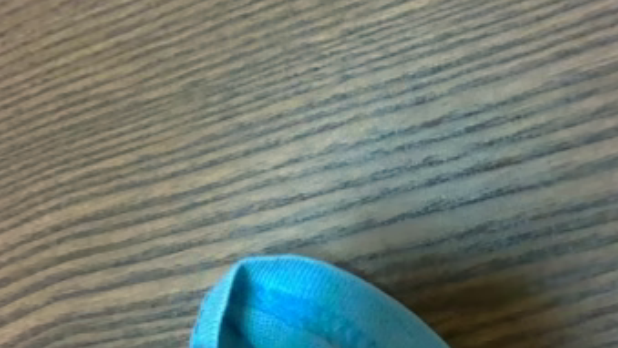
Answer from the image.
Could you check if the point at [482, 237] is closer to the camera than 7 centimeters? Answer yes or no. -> No
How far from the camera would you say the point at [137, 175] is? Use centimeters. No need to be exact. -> 13 centimeters
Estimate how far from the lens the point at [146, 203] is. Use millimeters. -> 127 millimeters
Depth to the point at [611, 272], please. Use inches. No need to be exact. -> 4 inches
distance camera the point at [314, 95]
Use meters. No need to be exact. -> 0.12 meters
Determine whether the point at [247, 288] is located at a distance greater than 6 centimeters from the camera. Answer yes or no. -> Yes
